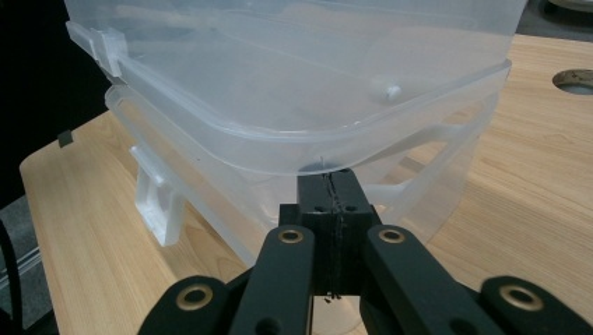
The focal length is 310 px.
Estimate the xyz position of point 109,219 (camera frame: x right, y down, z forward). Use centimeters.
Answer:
(-20.3, 5.8, 33.0)

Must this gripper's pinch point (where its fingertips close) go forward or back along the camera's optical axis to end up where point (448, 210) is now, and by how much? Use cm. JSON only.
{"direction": "forward", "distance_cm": 12.4}

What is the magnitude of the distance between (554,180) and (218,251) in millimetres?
287

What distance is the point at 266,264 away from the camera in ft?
0.211

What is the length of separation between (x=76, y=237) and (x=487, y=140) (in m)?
0.431

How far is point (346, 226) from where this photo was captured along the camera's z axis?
0.269 ft

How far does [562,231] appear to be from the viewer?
0.216 metres

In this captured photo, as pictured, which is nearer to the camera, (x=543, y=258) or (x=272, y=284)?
(x=272, y=284)

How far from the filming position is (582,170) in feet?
0.804

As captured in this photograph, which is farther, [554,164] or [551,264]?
[554,164]

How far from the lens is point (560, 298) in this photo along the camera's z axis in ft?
0.618

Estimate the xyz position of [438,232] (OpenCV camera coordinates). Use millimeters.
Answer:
(111, 51, 236)

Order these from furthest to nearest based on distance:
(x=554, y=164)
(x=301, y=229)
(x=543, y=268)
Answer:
1. (x=554, y=164)
2. (x=543, y=268)
3. (x=301, y=229)

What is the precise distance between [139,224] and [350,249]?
0.969 ft

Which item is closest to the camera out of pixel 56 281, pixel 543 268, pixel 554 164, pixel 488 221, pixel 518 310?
pixel 518 310

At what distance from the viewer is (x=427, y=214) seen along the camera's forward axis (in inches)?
8.33

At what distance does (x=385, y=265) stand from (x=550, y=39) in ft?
1.548

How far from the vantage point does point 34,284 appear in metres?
1.131

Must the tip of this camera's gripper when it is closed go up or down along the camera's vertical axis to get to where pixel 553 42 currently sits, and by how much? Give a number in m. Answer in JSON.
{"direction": "up", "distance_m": 0.162}

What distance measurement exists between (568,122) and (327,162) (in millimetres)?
301

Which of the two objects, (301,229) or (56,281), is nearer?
(301,229)

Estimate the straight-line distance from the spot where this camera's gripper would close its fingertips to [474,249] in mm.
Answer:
172

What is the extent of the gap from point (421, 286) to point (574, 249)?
226mm

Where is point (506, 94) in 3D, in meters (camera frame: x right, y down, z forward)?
(0.231, -0.080, 0.329)

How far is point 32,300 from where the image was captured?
1078 mm

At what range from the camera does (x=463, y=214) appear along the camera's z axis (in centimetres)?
24.2

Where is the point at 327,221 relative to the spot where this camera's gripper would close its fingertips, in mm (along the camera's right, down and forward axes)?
(0, 8, -29)
